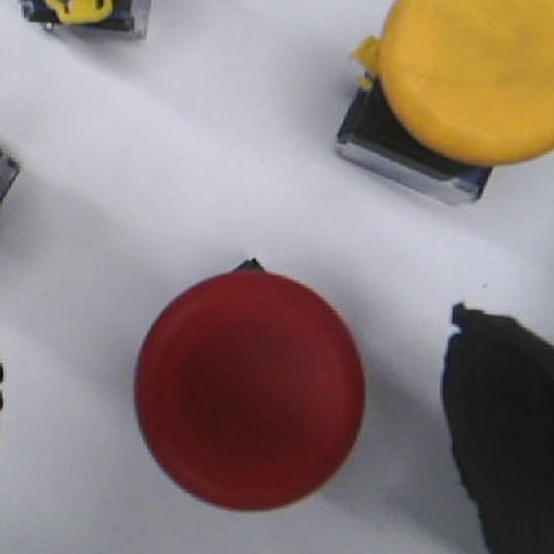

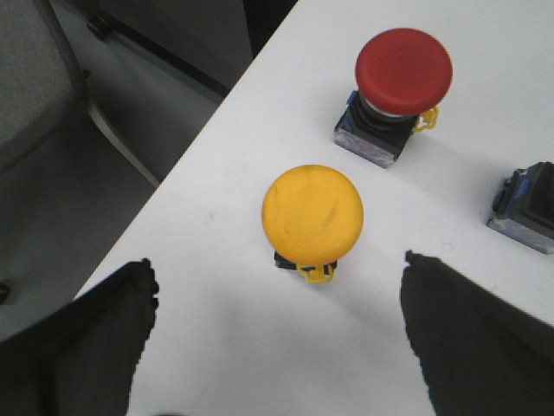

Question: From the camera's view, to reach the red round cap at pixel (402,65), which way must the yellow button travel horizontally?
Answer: right

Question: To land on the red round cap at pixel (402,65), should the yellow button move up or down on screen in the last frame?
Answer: up

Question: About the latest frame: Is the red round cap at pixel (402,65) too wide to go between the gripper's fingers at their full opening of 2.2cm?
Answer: yes

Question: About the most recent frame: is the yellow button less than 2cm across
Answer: no

